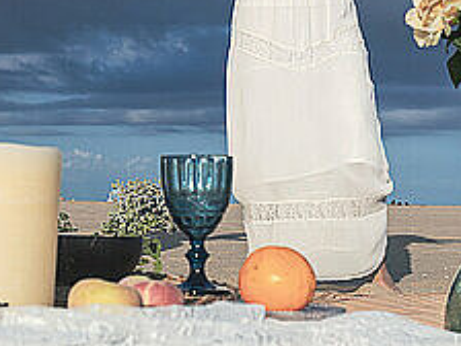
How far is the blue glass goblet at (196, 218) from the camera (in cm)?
209.4
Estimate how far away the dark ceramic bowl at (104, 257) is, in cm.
200.4
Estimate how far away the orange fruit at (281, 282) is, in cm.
177.7
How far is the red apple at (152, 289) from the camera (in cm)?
168.7
